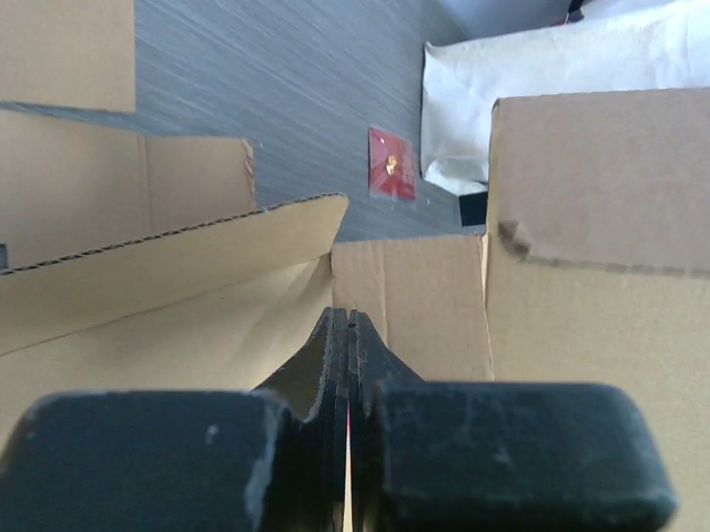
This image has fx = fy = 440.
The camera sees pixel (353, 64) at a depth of 380mm.
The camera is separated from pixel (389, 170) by 410mm.
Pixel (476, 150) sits 423mm from the camera.
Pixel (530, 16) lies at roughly 555mm from the camera.
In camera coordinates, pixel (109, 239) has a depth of 221mm.
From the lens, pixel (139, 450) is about 31mm away.
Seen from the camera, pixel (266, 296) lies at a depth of 195mm.
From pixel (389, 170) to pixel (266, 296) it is 250mm.
